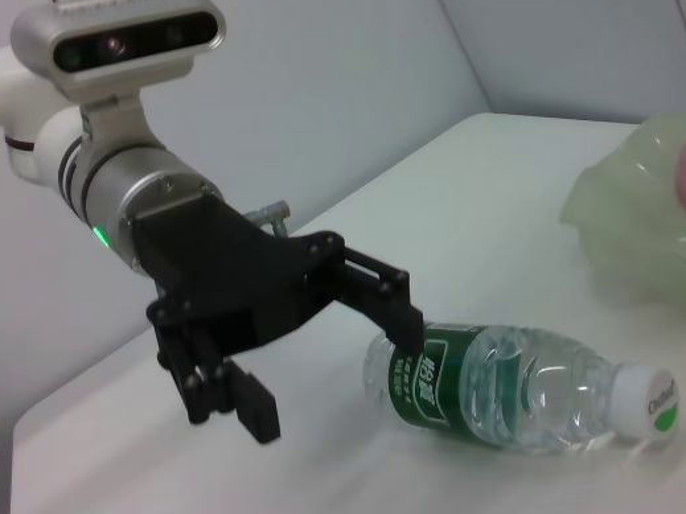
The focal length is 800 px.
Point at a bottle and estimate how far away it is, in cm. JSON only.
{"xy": [526, 387], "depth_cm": 38.4}
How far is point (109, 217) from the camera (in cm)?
38.9
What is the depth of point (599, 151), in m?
0.705
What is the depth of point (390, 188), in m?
0.876
